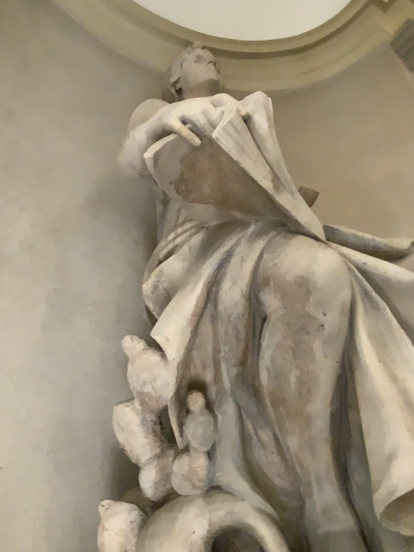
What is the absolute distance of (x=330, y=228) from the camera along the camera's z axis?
166 centimetres

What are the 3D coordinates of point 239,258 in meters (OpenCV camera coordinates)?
(0.10, -0.05, 1.40)

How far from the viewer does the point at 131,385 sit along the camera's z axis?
1512 millimetres

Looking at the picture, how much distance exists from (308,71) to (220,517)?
150 inches

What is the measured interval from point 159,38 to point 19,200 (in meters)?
2.37

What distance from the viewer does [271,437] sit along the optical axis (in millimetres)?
1482

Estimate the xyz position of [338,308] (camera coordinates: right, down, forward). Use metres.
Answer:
(0.36, 0.09, 1.28)

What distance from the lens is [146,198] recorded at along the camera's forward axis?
2.88 meters

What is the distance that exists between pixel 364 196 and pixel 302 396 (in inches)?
95.4

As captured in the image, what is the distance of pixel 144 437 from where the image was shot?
4.89 feet

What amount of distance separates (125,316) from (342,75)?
297 cm

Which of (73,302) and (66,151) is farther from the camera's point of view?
(66,151)

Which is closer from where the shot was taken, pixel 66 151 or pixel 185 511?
pixel 185 511

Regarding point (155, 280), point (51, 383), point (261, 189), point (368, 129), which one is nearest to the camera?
point (261, 189)

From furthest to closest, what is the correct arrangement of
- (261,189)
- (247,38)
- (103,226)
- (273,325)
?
(247,38), (103,226), (261,189), (273,325)

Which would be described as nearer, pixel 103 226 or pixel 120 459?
pixel 120 459

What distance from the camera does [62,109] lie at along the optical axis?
268 cm

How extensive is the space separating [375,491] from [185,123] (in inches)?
45.8

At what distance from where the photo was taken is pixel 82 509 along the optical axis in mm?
1730

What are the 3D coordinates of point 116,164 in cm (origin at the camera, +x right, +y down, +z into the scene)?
(-57, -70, 289)

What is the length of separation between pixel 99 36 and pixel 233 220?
2495 mm

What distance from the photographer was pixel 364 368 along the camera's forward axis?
4.11 feet

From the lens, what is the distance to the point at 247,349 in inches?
56.6
